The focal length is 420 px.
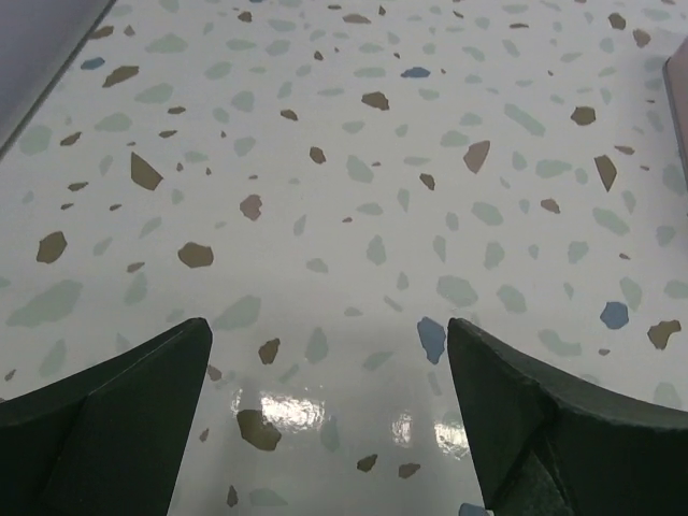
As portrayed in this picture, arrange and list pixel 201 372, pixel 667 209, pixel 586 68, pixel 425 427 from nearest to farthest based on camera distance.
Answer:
pixel 201 372
pixel 425 427
pixel 667 209
pixel 586 68

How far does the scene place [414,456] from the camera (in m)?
0.166

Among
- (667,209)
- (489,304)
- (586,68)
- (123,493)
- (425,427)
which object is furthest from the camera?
(586,68)

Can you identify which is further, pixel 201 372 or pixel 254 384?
pixel 254 384

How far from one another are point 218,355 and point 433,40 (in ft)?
0.841

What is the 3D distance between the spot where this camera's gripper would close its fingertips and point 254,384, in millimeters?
54

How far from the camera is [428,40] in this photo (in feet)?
0.972

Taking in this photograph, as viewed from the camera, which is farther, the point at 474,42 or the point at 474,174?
the point at 474,42

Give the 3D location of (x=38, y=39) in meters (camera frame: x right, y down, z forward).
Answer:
(-0.233, -0.166, 0.310)

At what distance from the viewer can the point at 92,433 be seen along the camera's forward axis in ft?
0.265

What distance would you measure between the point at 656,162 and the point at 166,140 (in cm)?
28.9

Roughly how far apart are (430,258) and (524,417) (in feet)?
0.416

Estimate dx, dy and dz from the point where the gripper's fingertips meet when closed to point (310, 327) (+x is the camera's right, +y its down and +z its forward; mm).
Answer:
(-11, 6, 44)

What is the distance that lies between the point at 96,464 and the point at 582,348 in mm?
187

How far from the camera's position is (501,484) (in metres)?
0.101

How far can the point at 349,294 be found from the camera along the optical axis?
0.201 m

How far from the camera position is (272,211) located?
0.735 ft

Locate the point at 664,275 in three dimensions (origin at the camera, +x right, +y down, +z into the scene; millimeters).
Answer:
(156, 7, 205)

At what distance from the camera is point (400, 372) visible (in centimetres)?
18.3

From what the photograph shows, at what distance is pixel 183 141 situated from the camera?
249mm

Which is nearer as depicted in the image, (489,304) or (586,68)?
(489,304)

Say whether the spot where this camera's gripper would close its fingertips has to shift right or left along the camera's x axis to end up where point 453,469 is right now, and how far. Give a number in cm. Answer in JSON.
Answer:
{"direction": "right", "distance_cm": 4.8}

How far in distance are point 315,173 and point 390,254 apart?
2.60 inches

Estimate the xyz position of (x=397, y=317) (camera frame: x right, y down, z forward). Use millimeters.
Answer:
(21, 26, 195)

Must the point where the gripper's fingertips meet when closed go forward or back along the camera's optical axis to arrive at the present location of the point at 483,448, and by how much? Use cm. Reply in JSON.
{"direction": "back", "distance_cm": 3.4}

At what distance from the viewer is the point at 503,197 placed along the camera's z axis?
0.229 meters

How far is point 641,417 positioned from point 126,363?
107 millimetres
